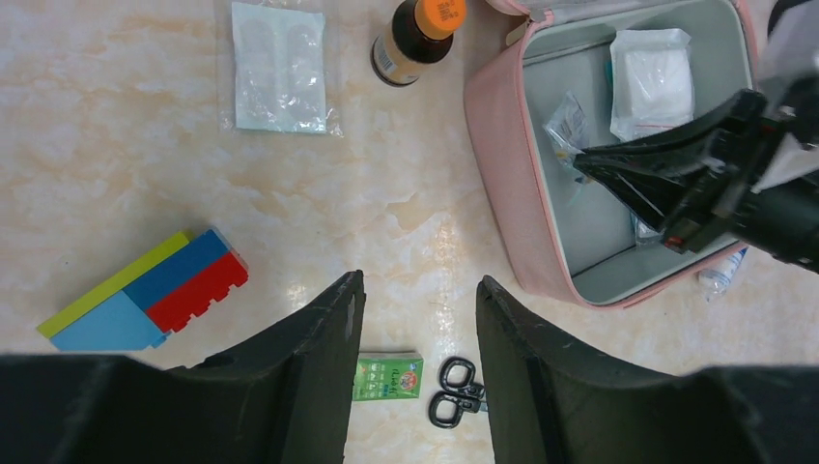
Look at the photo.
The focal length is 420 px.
Q: Range to the pink case at column 495, row 103? Give it in cm.
A: The pink case at column 495, row 103 sits about 31.6cm away.
Q: Find which of the green box at column 387, row 371 and the white gauze packet at column 277, row 34 is closer to the robot's fingertips.
A: It would be the green box.
Q: Which side would I find the pink case at column 495, row 103 on relative to my fingers, left or right?
A: My answer: right.
